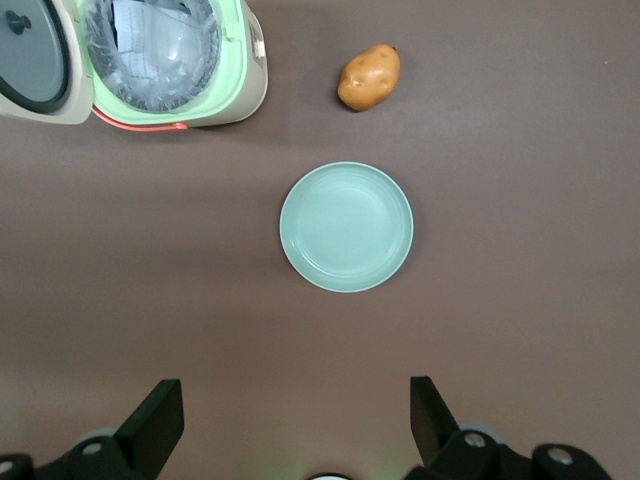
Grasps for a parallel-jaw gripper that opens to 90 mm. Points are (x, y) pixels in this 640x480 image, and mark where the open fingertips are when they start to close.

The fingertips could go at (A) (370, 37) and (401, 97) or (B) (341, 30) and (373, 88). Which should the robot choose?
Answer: A

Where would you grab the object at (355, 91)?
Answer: [[352, 51], [384, 108]]

